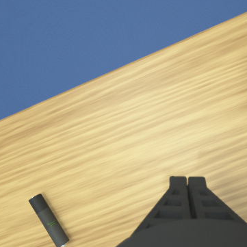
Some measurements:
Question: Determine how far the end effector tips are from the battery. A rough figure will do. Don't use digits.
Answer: thirteen centimetres

